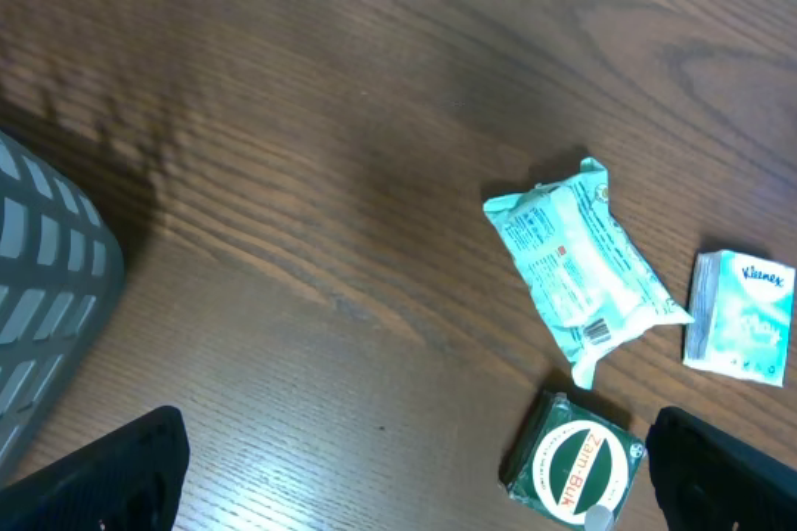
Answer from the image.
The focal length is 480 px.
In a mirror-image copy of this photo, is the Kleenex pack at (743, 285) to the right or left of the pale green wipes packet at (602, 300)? left
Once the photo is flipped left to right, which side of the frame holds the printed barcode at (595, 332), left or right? left
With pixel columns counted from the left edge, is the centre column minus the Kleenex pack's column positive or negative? negative
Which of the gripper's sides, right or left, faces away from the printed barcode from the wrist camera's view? left
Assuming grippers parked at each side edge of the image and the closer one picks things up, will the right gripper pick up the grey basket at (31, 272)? no
